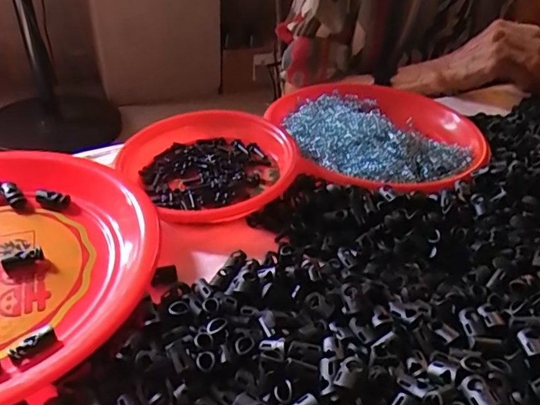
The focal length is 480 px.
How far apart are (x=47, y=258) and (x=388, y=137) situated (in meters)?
0.32

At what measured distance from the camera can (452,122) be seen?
19.82 inches

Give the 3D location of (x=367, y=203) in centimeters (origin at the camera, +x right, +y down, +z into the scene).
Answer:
(8.1, 0.1, 39.9)

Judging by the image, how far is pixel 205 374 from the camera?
274mm

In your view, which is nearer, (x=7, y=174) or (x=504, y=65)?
(x=7, y=174)

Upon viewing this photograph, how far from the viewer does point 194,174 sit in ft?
1.45

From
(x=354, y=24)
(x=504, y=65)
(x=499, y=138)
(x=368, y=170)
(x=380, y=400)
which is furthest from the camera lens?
(x=354, y=24)

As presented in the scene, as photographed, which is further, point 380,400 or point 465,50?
point 465,50

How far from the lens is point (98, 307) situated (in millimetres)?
318

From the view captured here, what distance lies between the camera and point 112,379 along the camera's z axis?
0.28 metres

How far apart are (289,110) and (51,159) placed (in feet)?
0.81

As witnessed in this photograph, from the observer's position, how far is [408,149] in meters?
0.46

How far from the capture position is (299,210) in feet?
1.28

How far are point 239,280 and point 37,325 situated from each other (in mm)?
131

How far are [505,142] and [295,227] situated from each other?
0.25 m

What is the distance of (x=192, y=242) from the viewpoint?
1.280ft

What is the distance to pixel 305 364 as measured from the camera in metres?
0.27

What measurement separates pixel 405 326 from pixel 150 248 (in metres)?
0.18

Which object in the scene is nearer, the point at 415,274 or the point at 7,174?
the point at 415,274

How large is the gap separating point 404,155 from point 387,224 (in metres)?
0.10

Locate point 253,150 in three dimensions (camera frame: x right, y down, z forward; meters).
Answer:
(-0.016, -0.051, 0.472)

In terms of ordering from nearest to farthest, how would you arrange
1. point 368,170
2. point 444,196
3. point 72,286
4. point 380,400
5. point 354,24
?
point 380,400 → point 72,286 → point 444,196 → point 368,170 → point 354,24

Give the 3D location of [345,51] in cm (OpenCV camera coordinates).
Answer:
(11.0, -22.1, 70.7)
